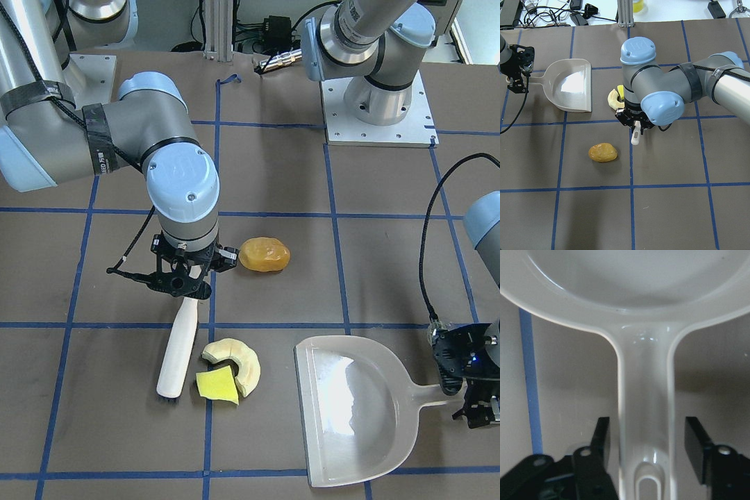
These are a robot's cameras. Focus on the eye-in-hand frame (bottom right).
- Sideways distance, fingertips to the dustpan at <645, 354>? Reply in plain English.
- My estimate is 0.2 centimeters to the left.
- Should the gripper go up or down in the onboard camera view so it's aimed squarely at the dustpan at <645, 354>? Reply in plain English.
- Up from the camera's view.
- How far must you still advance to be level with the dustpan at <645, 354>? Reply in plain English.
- Approximately 1.2 centimeters.
